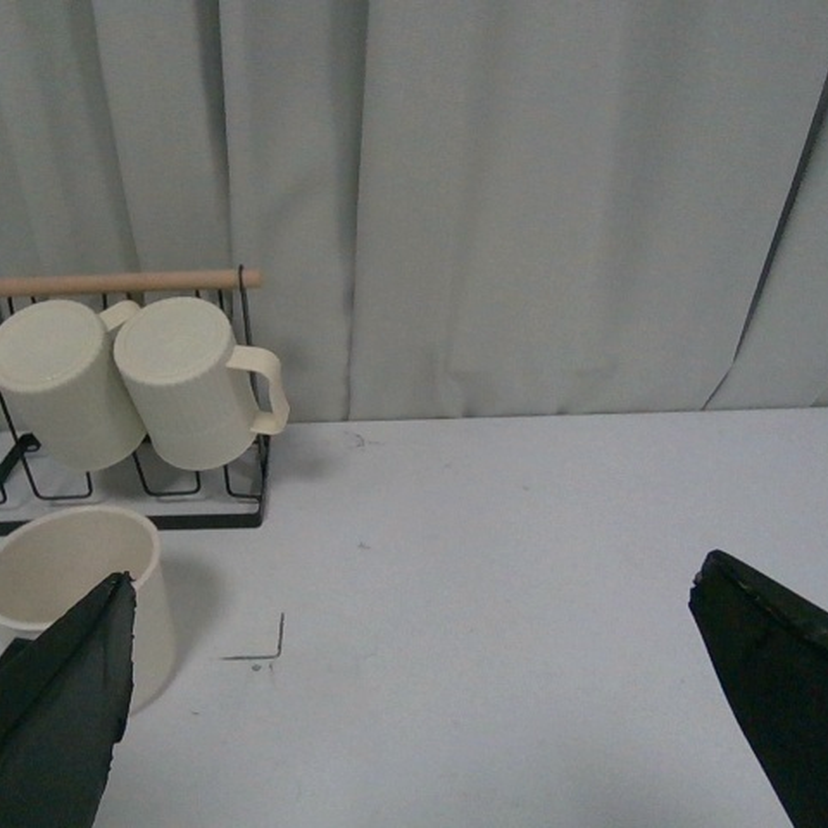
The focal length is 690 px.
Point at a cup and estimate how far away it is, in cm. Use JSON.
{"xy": [181, 363], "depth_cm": 42.0}
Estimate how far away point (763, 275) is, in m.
0.56
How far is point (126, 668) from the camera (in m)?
0.10
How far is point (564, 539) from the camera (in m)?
0.51
